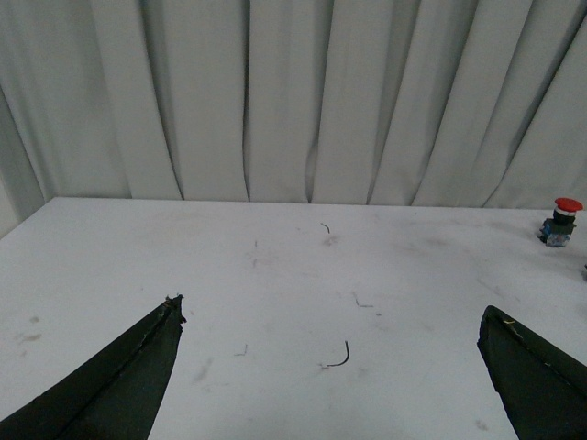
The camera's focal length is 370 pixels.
How far off is pixel (x=403, y=44) from whoever took this picture in cm? A rough figure will do. 53
What depth does the camera see pixel (x=565, y=340) at in cm? A rough figure will do. 43
Is pixel (x=417, y=196) more than 33 cm from where the picture was taken? (yes/no) yes
If you measured straight from pixel (x=417, y=196) to pixel (x=403, y=44) with a ruler, what would you get in cm? A rough figure will do. 27
Distance of pixel (x=489, y=173) from camera < 130 cm? (yes/no) yes
Estimate the true distance between pixel (x=481, y=99) and pixel (x=565, y=340). Give it in cm. A rough figure will do. 36
